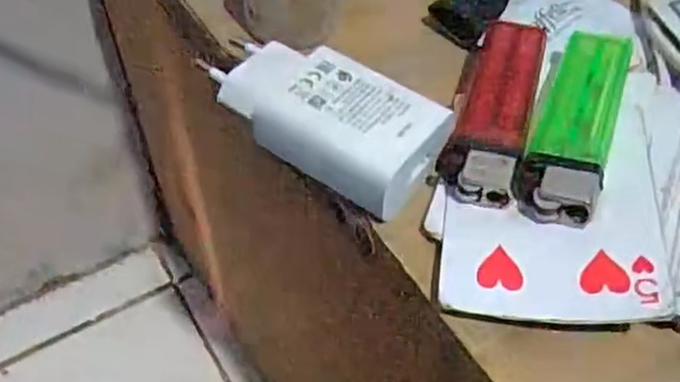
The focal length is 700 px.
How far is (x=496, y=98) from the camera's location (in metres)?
0.235

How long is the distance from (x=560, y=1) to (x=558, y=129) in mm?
85

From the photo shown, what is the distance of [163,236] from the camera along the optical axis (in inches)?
25.26

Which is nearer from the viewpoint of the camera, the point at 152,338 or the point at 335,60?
the point at 335,60

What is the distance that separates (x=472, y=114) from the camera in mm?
231

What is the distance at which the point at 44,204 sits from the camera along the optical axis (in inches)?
22.42

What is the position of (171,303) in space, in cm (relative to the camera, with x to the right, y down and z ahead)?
(-14.1, 9.4, 58.7)

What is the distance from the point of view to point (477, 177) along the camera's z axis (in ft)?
0.698

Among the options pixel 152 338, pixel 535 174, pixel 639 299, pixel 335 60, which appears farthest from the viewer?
pixel 152 338

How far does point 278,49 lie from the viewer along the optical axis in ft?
0.793

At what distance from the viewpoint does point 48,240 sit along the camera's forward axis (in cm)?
58.7

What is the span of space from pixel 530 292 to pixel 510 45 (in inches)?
3.83

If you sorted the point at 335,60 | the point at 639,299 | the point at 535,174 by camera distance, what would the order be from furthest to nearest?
the point at 335,60
the point at 535,174
the point at 639,299

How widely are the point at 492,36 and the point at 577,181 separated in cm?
7.4

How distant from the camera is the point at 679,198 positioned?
0.212 m

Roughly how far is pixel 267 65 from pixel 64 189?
0.402 metres

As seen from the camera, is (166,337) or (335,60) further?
(166,337)

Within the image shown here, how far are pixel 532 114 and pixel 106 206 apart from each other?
1.532 ft

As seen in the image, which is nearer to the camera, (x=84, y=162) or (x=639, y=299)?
(x=639, y=299)

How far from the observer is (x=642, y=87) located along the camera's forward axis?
0.795 ft

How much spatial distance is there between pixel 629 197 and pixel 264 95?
11.7cm

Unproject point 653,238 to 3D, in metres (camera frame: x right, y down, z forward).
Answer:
(0.090, 0.014, 0.202)

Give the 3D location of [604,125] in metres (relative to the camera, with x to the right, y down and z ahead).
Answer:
(0.085, -0.021, 0.226)
